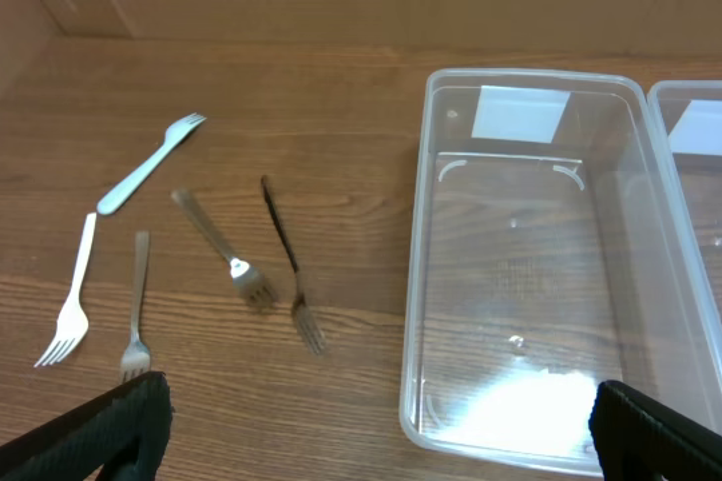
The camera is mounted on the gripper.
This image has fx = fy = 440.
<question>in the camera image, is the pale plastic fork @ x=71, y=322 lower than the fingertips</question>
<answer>No.</answer>
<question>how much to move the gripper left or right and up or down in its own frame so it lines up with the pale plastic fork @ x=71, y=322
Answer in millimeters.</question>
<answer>Left 274 millimeters / down 158 millimeters.</answer>
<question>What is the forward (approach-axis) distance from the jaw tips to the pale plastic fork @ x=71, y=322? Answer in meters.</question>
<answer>0.237 meters.</answer>
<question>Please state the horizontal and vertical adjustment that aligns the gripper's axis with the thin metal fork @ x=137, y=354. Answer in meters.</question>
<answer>Left 0.207 meters / down 0.172 meters.</answer>
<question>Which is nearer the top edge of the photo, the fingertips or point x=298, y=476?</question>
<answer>The fingertips.</answer>
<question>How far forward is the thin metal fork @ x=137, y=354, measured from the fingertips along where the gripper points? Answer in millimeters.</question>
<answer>212 millimeters.</answer>
